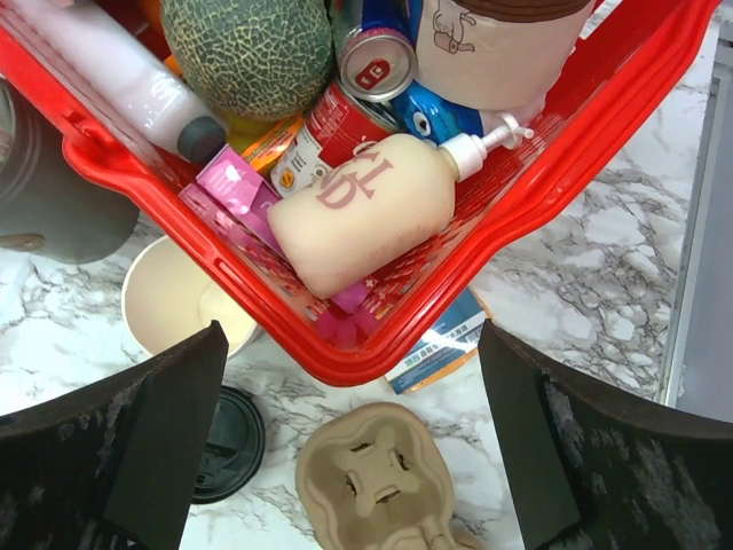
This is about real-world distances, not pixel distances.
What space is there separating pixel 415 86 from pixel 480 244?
187mm

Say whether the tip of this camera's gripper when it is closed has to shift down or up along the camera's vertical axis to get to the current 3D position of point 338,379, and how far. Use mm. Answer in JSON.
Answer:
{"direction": "down", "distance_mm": 21}

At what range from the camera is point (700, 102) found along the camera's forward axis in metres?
0.46

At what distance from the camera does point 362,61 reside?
0.982ft

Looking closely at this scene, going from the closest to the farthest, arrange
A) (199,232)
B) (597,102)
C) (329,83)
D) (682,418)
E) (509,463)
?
(682,418)
(509,463)
(199,232)
(597,102)
(329,83)

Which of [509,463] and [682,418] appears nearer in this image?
[682,418]

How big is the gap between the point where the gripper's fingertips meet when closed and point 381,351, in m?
0.03

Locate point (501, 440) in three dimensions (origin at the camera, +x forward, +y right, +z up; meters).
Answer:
(0.125, 0.037, -0.046)

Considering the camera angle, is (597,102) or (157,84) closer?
(597,102)

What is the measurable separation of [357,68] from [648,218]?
325mm

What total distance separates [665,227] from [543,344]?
6.84 inches

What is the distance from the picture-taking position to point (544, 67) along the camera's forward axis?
0.912 ft

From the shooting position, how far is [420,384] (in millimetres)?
372

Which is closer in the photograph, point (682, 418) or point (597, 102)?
point (682, 418)

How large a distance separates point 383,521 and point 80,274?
33.9 cm

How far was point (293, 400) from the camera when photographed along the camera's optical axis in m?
0.40

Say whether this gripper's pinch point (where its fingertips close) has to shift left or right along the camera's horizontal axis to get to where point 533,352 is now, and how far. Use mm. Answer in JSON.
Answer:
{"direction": "right", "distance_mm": 48}

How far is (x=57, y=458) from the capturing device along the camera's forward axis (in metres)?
0.07

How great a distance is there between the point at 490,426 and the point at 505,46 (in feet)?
1.00

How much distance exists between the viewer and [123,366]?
0.40m

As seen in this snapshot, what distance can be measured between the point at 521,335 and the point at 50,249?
0.40 m

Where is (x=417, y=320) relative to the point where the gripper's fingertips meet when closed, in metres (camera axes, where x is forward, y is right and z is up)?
(0.031, 0.025, 0.003)

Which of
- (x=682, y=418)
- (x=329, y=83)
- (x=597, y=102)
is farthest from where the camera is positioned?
(x=329, y=83)

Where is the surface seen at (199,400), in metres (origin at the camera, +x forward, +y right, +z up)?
(0.126, -0.048, -0.035)

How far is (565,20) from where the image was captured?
24.9 cm

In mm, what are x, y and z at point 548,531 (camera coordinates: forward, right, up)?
(94, 38, -53)

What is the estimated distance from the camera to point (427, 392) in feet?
1.32
